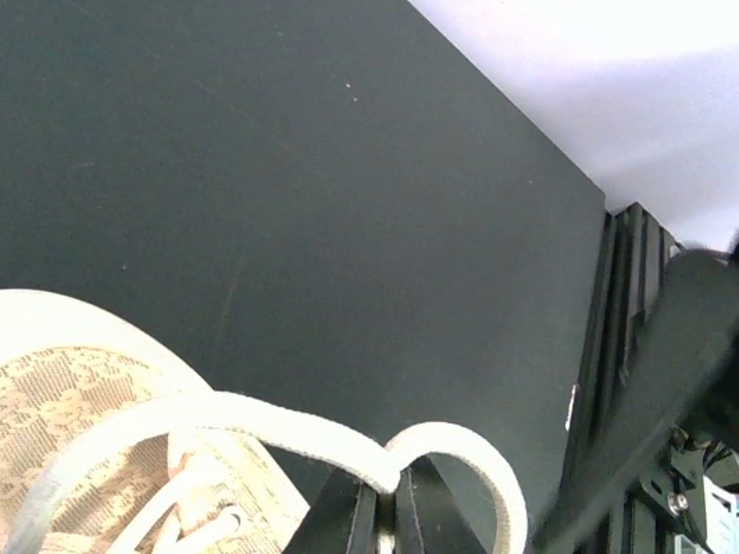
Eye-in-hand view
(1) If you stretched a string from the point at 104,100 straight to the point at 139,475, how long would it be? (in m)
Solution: 0.199 meters
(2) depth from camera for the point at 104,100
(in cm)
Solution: 27.9 centimeters
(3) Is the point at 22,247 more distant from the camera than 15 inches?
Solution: no
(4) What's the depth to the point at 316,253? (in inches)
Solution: 12.0 inches
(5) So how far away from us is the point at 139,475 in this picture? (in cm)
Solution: 16.4 centimeters
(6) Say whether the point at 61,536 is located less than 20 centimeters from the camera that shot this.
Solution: yes
